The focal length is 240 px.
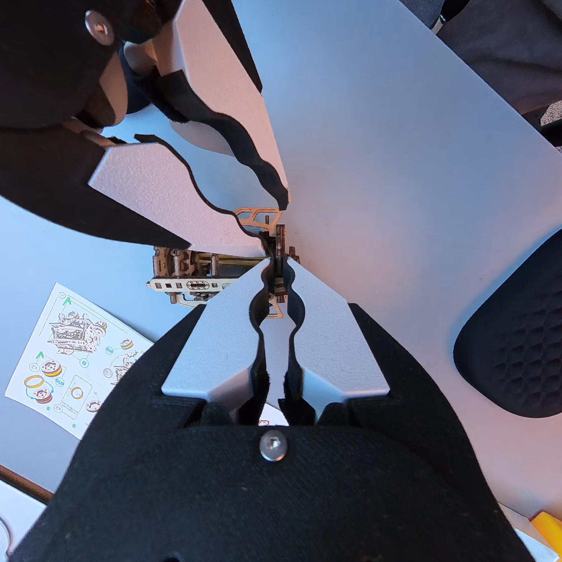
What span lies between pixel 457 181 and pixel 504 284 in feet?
0.341

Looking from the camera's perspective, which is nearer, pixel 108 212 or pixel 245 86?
pixel 108 212

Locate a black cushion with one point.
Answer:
[517,340]

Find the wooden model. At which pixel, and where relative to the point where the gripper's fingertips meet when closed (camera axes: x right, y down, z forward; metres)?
[194,275], offset (-0.056, 0.011, 0.002)

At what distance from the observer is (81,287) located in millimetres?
223

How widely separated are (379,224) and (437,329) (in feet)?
0.383

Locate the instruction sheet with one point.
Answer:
(65, 354)

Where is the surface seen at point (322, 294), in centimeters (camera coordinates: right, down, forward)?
(1.8, 0.6, 10.1)

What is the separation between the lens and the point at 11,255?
21.8cm

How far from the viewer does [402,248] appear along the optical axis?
0.212 m

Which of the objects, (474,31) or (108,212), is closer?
(108,212)

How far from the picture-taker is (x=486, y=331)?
20.8cm

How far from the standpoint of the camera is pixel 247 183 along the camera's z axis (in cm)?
20.3

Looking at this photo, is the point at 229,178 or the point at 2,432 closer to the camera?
the point at 229,178

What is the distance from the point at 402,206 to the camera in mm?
205

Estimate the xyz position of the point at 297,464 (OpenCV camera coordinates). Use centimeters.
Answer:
(0.3, 3.7, 4.7)

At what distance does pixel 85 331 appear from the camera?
0.230 meters

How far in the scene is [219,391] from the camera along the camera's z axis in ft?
0.214

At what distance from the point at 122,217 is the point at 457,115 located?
25.2 centimetres

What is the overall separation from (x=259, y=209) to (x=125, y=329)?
0.582 ft
